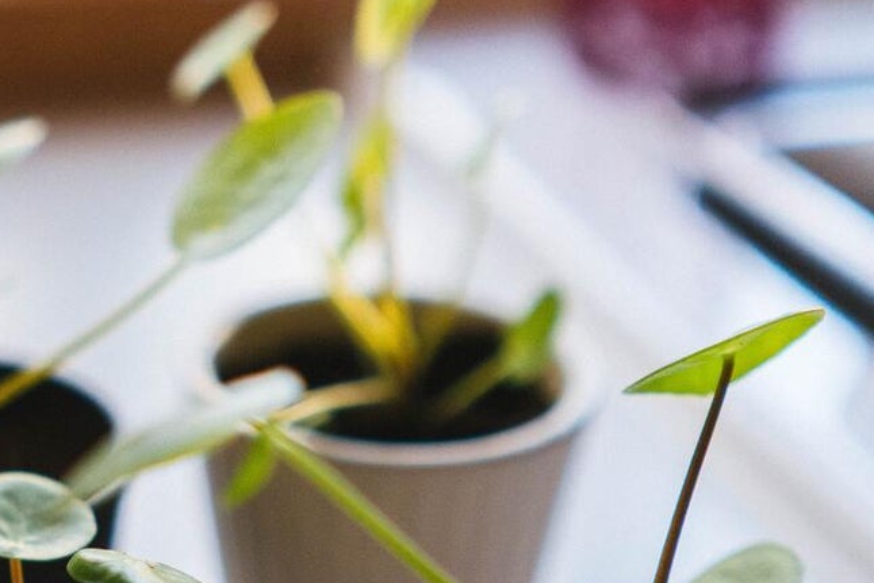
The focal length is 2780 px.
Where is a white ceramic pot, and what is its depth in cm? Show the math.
Position in the image: (409, 488)
Edges: (219, 547), (570, 459)
Span in pixels = √((570 − 219)² + (547 − 459)²) = 362 px
Real span ≈ 6.1 cm
Distance = focal length × real span ÷ span in pixels = 2780 × 6.1 ÷ 362 = 46.8 cm
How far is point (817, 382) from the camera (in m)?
0.57
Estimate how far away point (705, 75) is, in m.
0.72
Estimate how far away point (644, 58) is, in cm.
72.6
